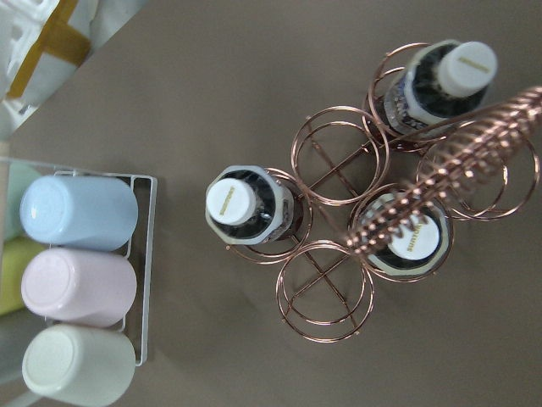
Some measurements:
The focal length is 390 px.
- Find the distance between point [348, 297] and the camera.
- 448 millimetres
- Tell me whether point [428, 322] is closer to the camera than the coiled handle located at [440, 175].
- no
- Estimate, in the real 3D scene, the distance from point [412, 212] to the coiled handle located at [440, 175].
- 30 millimetres
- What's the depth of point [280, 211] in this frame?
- 323 millimetres
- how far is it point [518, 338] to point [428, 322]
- 96 millimetres
